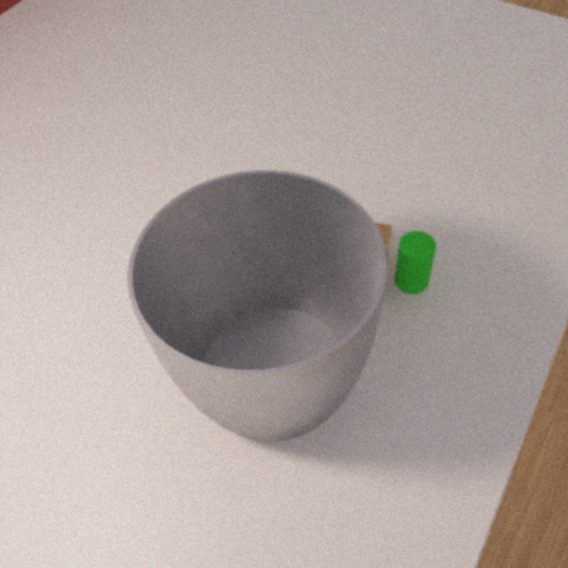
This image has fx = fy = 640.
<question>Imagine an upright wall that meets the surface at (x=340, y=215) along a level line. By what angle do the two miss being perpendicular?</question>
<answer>Around 89 deg</answer>
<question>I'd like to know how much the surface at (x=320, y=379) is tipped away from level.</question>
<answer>Around 88 deg</answer>
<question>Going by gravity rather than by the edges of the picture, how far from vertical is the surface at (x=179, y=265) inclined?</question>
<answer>Around 5 deg</answer>
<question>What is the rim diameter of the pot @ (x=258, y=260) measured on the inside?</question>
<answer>Around 190 millimeters</answer>
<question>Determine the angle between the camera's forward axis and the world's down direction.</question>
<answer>Around 36 deg</answer>
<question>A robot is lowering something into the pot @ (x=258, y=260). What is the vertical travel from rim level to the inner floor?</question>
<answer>Around 171 millimeters</answer>
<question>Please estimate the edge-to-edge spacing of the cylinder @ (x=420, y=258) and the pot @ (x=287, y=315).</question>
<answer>Around 71 millimeters</answer>
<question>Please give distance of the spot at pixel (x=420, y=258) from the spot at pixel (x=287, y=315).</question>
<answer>Around 149 millimeters</answer>
